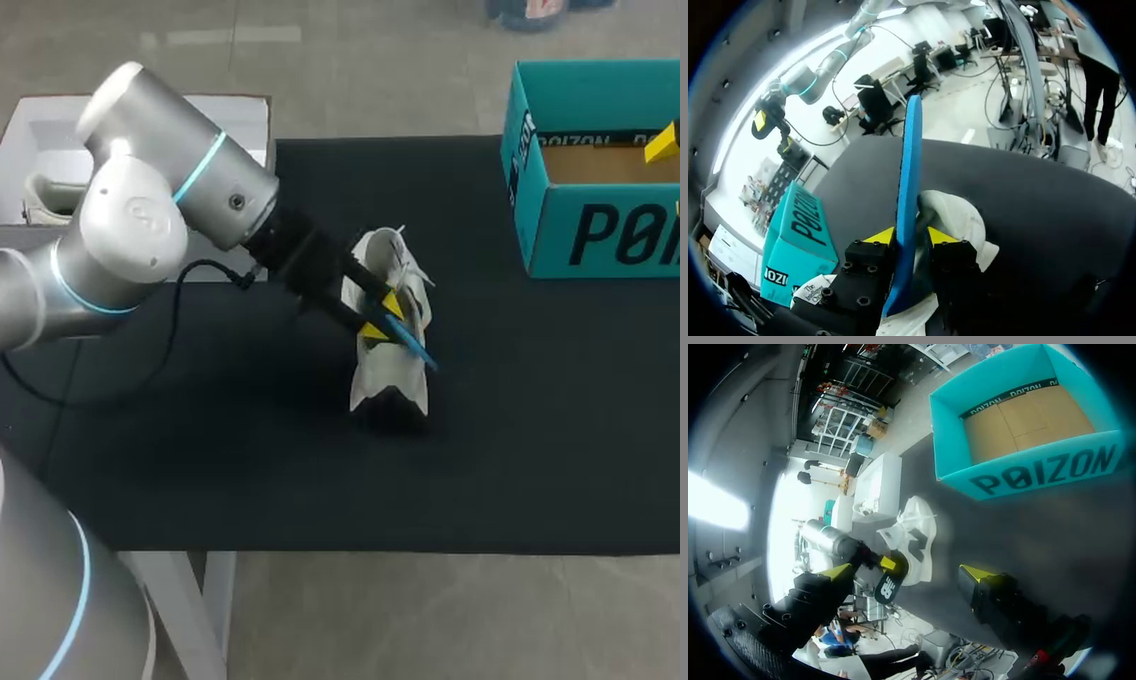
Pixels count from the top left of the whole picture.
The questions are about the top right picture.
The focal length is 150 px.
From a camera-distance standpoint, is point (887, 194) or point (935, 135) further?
point (935, 135)

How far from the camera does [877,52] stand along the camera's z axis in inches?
103.39

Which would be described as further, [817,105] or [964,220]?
[817,105]

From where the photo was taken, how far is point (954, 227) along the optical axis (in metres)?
0.120

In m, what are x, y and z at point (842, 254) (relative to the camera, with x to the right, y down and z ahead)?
(-0.170, 0.200, 0.286)

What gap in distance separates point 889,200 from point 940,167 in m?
0.131

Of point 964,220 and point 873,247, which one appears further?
point 964,220

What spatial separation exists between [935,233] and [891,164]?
32.0 centimetres

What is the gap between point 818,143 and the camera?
96.96 inches

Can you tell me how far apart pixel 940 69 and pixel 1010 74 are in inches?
90.69

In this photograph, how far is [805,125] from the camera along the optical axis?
7.231 feet

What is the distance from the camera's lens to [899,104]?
3271 mm

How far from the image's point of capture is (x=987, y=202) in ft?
0.652

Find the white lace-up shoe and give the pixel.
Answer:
(958,217)

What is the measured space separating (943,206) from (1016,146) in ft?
3.299

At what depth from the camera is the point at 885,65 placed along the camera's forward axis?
9.338ft

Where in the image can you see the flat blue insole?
(912, 155)

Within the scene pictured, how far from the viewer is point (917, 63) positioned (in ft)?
7.722

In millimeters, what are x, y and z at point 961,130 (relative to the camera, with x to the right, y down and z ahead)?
(553, -472, 1558)
